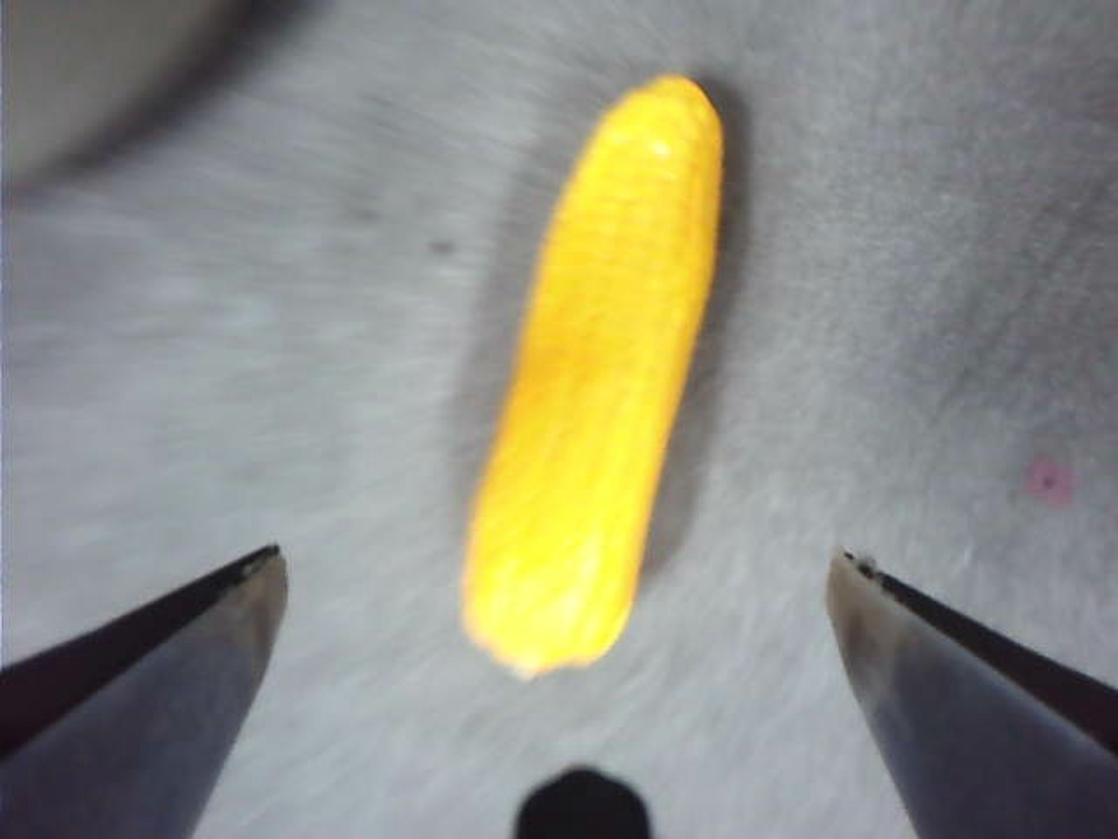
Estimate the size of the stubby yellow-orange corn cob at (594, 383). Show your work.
Physical size ≈ 14.2 cm
Opposite edges: (524, 674), (670, 76)
Size in pixels = √((670 - 524)² + (674 - 76)²) = 616 px
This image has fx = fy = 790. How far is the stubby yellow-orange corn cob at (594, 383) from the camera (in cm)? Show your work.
Distance from the camera = focal length · physical size / size in pixels = 790 · 14.2 / 616 = 18.2 cm
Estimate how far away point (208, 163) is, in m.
0.219
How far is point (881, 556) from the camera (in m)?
0.196
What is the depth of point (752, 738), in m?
0.202
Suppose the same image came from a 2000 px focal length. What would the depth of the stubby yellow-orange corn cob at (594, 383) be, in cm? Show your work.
Distance from the camera = focal length · physical size / size in pixels = 2000 · 14.2 / 616 = 46.1 cm
